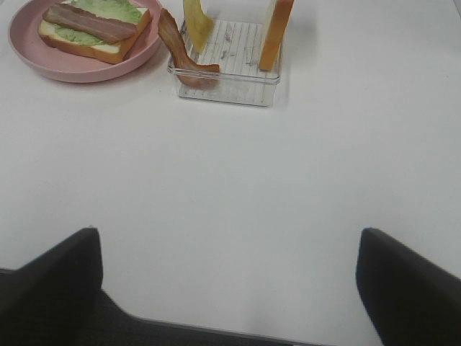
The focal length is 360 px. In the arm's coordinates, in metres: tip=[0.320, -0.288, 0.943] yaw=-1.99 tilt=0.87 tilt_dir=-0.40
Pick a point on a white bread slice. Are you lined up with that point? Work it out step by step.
White bread slice: pixel (112, 53)
Spot straight below the gripper: (230, 319)
Offset right in the image ≈ -0.147 m
Offset up in the image ≈ 0.309 m
Image right, in the arm's axes = (cos(yaw), sin(yaw)) = (cos(-1.99), sin(-1.99)) = (-0.407, -0.913)
Image up, in the arm's axes = (-sin(yaw), cos(yaw)) = (0.913, -0.407)
Move = offset right · image right + offset up · image up = -0.147 · (-0.407, -0.913) + 0.309 · (0.913, -0.407) = (0.342, 0.008) m
Target = tip + move = (0.320, -0.288) + (0.342, 0.008) = (0.662, -0.280) m
Distance to move = √(0.342² + 0.008²) = 0.342 m
Lined up (within 0.02 m)? 0.342 ≥ 0.02, so no
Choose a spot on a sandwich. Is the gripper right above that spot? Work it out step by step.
Sandwich: pixel (98, 29)
Spot straight below the gripper: (230, 319)
Offset right in the image ≈ -0.170 m
Offset up in the image ≈ 0.346 m
Image right, in the arm's axes = (cos(yaw), sin(yaw)) = (cos(-1.99), sin(-1.99)) = (-0.407, -0.913)
Image up, in the arm's axes = (-sin(yaw), cos(yaw)) = (0.913, -0.407)
Move = offset right · image right + offset up · image up = -0.170 · (-0.407, -0.913) + 0.346 · (0.913, -0.407) = (0.385, 0.014) m
Target = tip + move = (0.320, -0.288) + (0.385, 0.014) = (0.705, -0.274) m
Distance to move = √(0.385² + 0.014²) = 0.385 m
Lined up (within 0.02 m)? 0.385 ≥ 0.02, so no
